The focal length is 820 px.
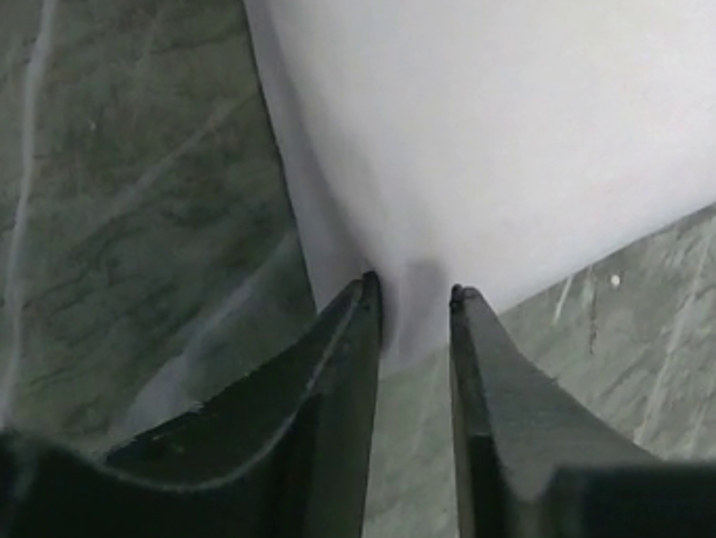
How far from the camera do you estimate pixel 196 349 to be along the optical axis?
16.0 cm

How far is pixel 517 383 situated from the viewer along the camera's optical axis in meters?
0.096

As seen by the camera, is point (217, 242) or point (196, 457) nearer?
point (196, 457)

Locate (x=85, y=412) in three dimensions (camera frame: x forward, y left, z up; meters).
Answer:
(0.152, 0.048, -0.025)

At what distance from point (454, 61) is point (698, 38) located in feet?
0.200

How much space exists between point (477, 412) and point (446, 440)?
4.55 inches

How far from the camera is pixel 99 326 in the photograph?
0.149 m

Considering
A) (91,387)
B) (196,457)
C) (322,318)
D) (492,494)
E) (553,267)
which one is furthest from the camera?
(553,267)

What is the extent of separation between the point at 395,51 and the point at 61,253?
6.7cm

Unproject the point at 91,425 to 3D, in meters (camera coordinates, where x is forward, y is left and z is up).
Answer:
(0.154, 0.047, -0.027)

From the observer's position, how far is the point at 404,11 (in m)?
0.146

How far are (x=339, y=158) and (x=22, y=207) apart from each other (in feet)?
0.174

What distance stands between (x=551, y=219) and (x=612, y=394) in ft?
0.268

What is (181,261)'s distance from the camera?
6.01 inches

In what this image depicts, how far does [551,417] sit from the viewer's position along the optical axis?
0.086 meters

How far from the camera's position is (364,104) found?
0.149 meters

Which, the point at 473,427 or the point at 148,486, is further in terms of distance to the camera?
the point at 473,427

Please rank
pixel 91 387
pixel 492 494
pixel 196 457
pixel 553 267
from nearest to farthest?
pixel 492 494, pixel 196 457, pixel 91 387, pixel 553 267

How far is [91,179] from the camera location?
0.140m

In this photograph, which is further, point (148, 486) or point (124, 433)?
point (124, 433)

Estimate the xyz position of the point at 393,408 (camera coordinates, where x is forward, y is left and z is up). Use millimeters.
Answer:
(190, -9, -31)

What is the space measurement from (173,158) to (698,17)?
0.115 m

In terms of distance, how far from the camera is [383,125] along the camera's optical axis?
0.498 feet
